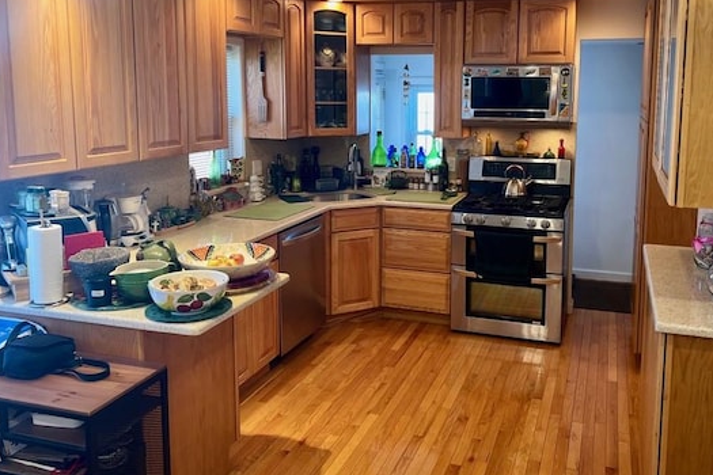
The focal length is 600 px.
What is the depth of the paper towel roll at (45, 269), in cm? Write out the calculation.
Endpoints: (44, 223), (45, 305)
Physical span ≈ 30.5 cm
Span in the image = √((45 - 44)² + (305 - 223)²) = 82 px
Depth = focal length × physical span / span in the image = 600 × 30.5 / 82 = 223.2 cm
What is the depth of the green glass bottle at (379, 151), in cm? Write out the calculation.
Endpoints: (381, 131), (378, 167)
Physical span ≈ 29.7 cm
Span in the image = √((381 - 378)² + (167 - 131)²) = 36 px
Depth = focal length × physical span / span in the image = 600 × 29.7 / 36 = 495.0 cm
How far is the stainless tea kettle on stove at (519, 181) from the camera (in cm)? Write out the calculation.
Endpoints: (518, 163), (518, 198)
Physical span ≈ 25.2 cm
Span in the image = 198 - 163 = 35 px
Depth = focal length × physical span / span in the image = 600 × 25.2 / 35 = 432.0 cm
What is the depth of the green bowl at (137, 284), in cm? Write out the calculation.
Endpoints: (111, 272), (169, 272)
Physical span ≈ 21.3 cm
Span in the image = 169 - 111 = 58 px
Depth = focal length × physical span / span in the image = 600 × 21.3 / 58 = 220.3 cm
